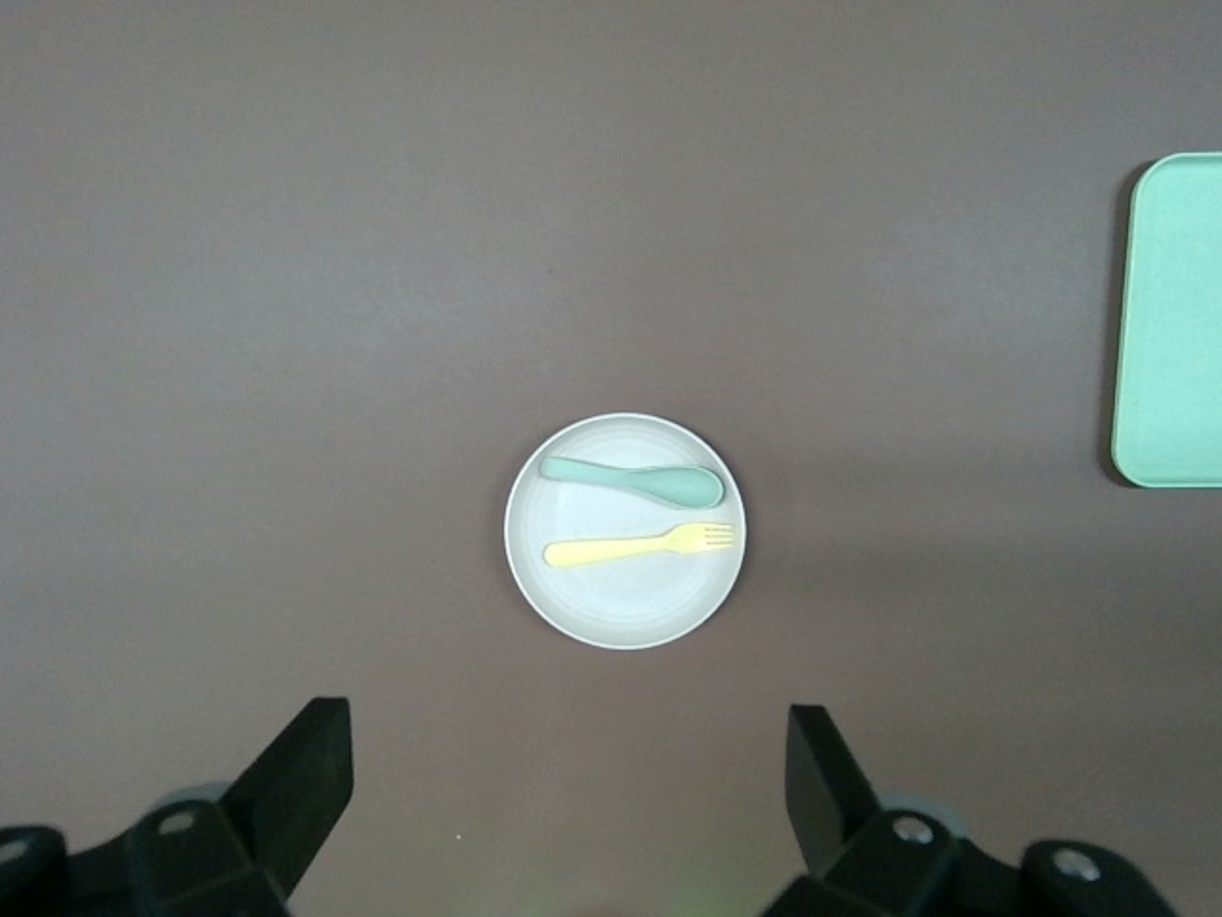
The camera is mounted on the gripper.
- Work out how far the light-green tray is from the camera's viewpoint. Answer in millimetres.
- 598 millimetres
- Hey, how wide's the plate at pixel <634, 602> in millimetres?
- 202 millimetres
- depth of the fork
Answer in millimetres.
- 623 millimetres
